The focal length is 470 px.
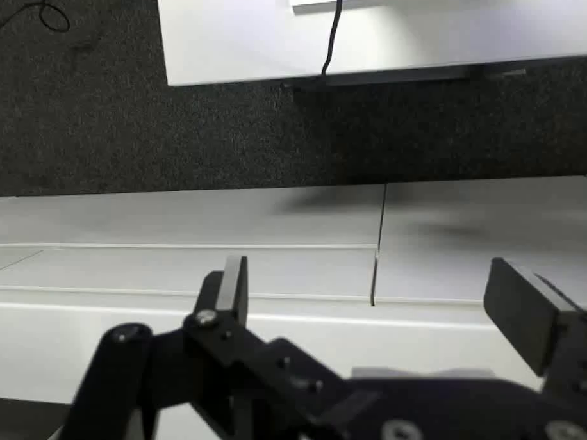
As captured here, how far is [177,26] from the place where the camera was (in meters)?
0.61

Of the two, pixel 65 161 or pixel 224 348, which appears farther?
pixel 65 161

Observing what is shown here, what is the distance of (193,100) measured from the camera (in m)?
1.25

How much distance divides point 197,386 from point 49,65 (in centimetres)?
143.5

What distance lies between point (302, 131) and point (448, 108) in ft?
1.20

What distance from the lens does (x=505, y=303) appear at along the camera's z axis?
156 millimetres

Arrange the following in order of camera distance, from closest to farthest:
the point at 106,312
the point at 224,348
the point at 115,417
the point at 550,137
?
the point at 115,417, the point at 224,348, the point at 106,312, the point at 550,137

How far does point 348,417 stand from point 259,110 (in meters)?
1.20

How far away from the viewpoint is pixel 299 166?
124.8cm

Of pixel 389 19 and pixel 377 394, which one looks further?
pixel 389 19

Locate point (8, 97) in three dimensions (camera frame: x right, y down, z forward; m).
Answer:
(-0.827, -0.357, 1.353)

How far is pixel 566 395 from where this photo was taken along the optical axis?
88mm

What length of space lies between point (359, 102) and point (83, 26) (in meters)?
0.76

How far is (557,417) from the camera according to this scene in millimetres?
80

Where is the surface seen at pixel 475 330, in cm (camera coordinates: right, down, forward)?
(17.1, 10.5, 44.6)

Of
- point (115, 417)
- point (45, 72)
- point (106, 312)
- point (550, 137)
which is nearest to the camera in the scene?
point (115, 417)

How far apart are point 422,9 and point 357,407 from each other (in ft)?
1.86

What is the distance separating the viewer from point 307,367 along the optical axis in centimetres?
9.2

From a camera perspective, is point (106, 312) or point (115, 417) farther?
point (106, 312)

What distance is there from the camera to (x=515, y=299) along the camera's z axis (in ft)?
0.49

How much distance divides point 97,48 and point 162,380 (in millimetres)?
1347

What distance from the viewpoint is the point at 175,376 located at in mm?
110

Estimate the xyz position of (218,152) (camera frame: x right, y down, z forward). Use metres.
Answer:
(-0.204, -0.183, 1.276)
